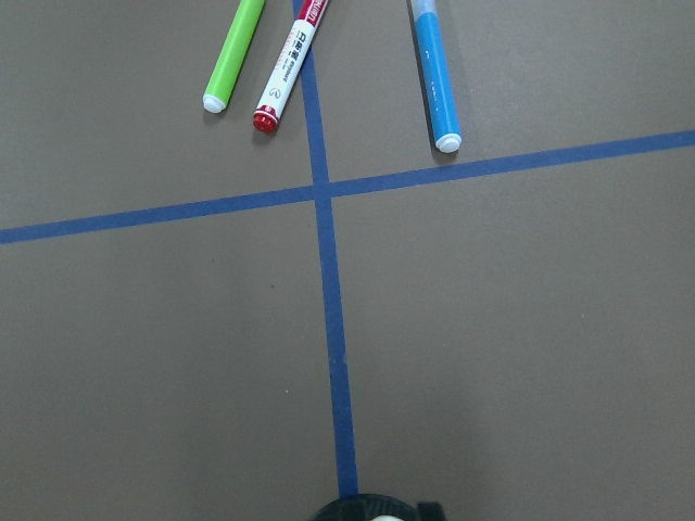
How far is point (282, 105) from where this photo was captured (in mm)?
321

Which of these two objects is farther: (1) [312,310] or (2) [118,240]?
(2) [118,240]

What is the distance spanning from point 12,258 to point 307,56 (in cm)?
23.2

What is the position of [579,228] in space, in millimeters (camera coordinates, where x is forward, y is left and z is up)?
(283, -131, 17)

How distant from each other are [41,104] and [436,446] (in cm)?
34.6

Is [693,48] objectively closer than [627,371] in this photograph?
No

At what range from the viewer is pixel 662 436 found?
246mm

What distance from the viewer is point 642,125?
29.9cm

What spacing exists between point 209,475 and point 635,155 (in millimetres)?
300

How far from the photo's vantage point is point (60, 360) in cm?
29.2

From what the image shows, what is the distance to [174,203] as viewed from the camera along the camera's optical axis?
1.037 feet

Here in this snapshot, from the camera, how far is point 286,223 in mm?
304

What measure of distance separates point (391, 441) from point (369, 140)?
7.01 inches

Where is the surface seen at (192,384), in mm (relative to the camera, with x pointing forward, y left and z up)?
(279, 86, -70)

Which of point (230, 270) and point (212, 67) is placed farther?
point (212, 67)

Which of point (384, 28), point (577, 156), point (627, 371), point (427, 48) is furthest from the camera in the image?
point (384, 28)

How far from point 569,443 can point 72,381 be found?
27.2 centimetres

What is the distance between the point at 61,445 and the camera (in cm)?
27.6

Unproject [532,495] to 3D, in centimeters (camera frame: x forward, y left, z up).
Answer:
(24.4, -9.0, -11.6)

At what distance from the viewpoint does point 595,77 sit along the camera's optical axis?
31.2 centimetres

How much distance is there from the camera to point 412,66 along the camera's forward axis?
1.079 ft

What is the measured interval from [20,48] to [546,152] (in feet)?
1.254

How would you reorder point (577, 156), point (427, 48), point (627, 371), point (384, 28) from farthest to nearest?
1. point (384, 28)
2. point (427, 48)
3. point (577, 156)
4. point (627, 371)
